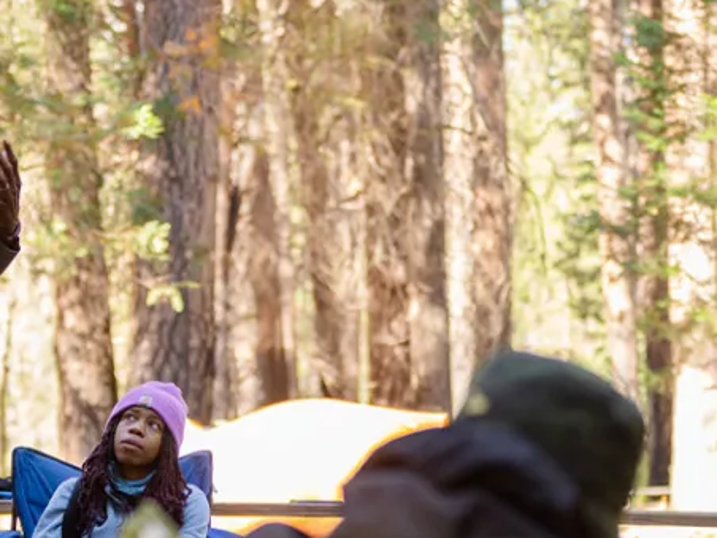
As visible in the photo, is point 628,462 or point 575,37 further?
point 575,37

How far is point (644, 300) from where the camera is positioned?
26.2 metres

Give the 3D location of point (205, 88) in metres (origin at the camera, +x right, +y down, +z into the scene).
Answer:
(-0.99, -1.17, 14.12)

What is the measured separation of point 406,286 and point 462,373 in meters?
12.9

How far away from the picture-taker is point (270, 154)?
23.9 meters

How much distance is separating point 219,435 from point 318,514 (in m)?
4.42

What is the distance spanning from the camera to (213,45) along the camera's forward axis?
1343cm

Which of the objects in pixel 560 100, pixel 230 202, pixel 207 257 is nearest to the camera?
pixel 207 257

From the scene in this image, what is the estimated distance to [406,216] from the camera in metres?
20.5

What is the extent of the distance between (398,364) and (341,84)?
8.57ft

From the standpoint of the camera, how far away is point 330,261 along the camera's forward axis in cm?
2399

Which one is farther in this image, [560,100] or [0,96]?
[560,100]

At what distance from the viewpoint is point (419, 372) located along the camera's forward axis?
2002 centimetres

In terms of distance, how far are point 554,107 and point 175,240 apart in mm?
30084

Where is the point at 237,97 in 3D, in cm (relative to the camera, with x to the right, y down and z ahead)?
(-83, -118, 1498)

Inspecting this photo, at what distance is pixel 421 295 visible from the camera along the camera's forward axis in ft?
66.6

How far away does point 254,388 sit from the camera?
70.3ft

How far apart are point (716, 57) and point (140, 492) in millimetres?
14128

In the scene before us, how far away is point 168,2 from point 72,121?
2039 millimetres

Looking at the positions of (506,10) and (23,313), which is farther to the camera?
(23,313)

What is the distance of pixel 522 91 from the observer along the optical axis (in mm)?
43795

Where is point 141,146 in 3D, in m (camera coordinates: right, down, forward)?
(-1.47, -0.83, 14.82)

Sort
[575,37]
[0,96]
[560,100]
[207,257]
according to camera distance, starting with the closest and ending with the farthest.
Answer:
1. [0,96]
2. [207,257]
3. [575,37]
4. [560,100]
